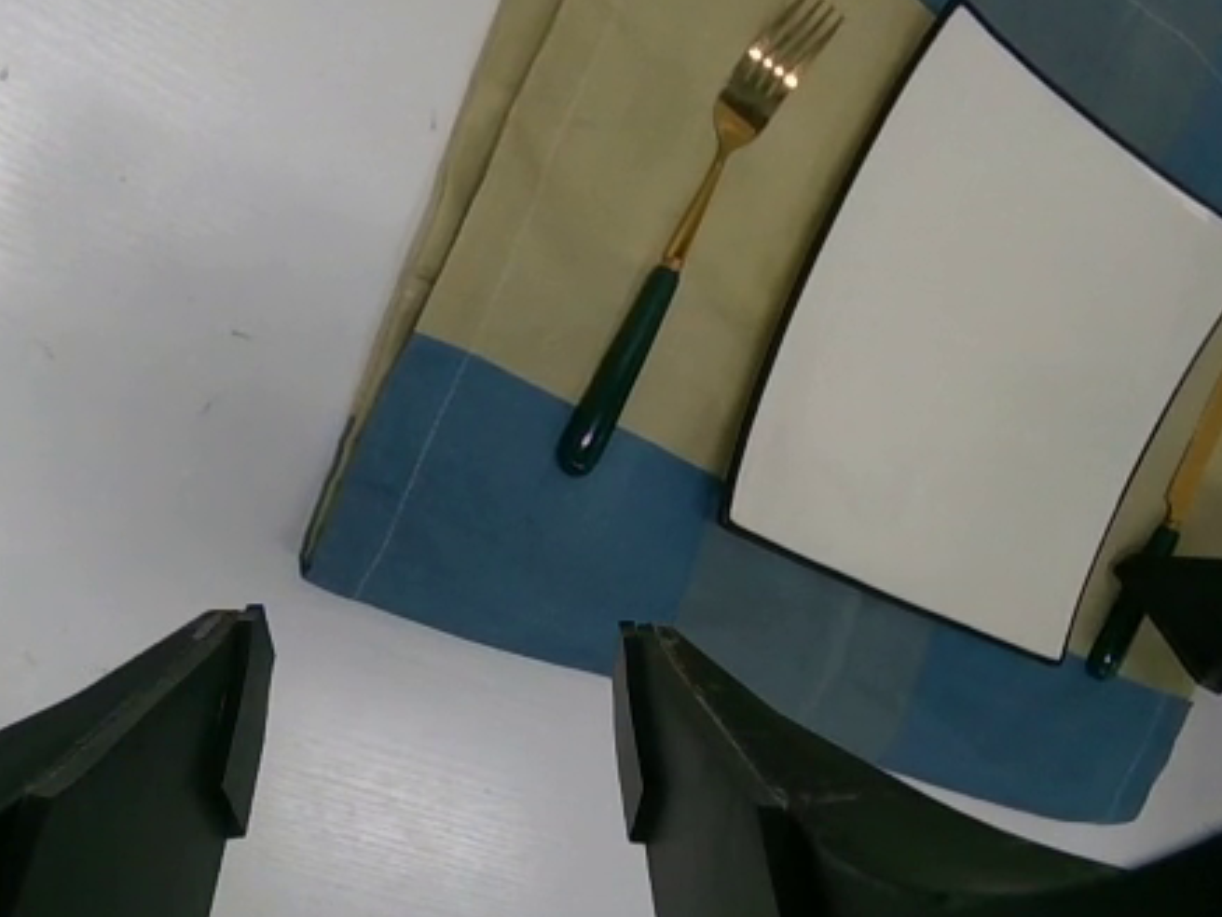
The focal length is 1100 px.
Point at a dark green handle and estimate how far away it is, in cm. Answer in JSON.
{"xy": [599, 409], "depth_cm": 40.5}
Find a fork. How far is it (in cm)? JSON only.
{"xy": [773, 62], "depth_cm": 39.7}
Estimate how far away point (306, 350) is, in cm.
37.1
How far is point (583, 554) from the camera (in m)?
0.42
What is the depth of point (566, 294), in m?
0.39
